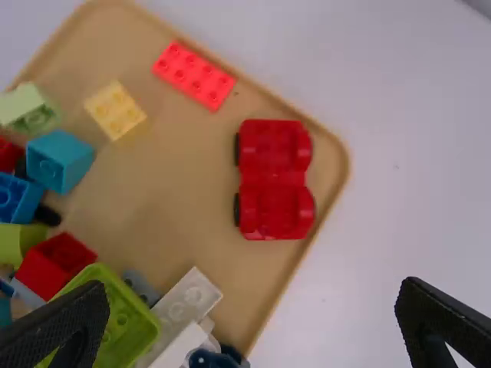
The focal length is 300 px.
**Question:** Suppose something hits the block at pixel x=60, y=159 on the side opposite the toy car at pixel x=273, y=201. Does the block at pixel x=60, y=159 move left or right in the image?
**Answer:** right

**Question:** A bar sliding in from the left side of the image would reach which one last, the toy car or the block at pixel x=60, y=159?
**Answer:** the toy car

